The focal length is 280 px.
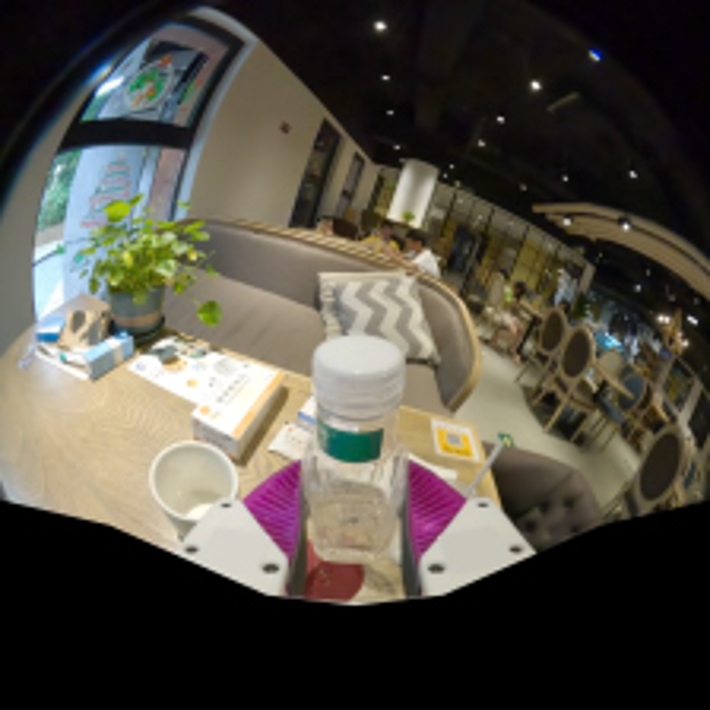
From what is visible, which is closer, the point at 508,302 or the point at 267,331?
the point at 267,331

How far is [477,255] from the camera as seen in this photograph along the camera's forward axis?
5.512 m

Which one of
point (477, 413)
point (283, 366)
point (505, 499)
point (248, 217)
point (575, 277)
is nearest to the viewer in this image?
point (505, 499)

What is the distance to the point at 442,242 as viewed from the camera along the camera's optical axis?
212.87 inches

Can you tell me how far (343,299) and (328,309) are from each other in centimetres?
11.2

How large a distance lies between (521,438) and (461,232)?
16.391ft

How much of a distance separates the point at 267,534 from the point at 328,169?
483.4cm

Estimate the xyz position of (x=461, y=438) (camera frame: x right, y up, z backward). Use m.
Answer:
(0.213, -0.171, -0.514)

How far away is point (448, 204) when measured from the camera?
519.3 cm

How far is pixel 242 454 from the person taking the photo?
0.340 meters

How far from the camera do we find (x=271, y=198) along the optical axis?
247.5 cm

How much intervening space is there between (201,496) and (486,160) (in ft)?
17.528

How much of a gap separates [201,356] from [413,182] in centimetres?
505.7

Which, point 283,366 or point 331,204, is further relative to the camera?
point 331,204

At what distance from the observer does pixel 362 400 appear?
0.304ft

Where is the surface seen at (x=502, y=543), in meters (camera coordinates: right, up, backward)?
(0.049, -0.064, -0.066)

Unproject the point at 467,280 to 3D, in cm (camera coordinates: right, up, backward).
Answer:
(251.0, 165.1, -572.2)

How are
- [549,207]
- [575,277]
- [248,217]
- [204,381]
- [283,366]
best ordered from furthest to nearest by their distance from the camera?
[575,277], [549,207], [248,217], [283,366], [204,381]

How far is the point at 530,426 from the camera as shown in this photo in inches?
80.30

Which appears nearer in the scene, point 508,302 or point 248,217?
point 248,217

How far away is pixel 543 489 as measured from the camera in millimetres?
590

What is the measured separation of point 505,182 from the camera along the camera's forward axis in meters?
4.285

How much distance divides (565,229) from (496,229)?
1.780m
